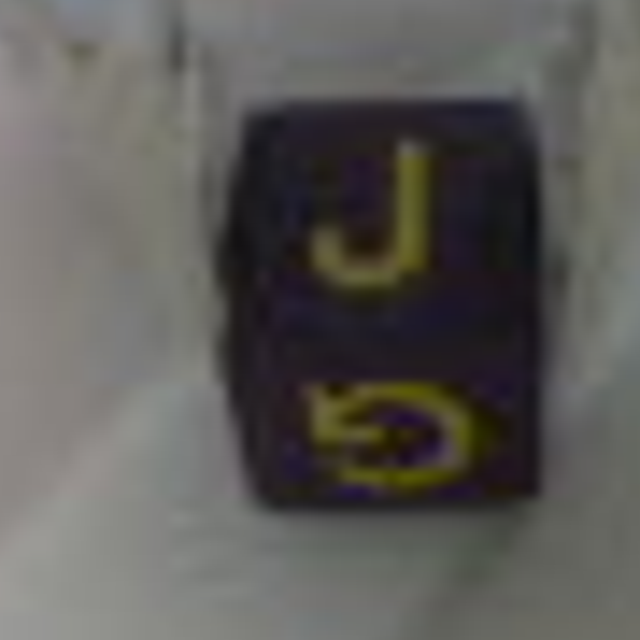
(1) Determine whether the spot at pixel (92, 533) is located at a distance greater than 15 inches from the camera. True or false?
Solution: false
(2) Not the pixel distance, the real one: how far is the spot at pixel (291, 490) from the spot at pixel (35, 277), in inches?
Solution: about 2.2 inches
(3) What is the distance between the spot at pixel (206, 320) and the spot at pixel (92, 533), measured point to point, in inches?
Solution: about 1.3 inches
(4) From the camera, how far is the spot at pixel (362, 604), in inches?
Solution: about 6.8 inches
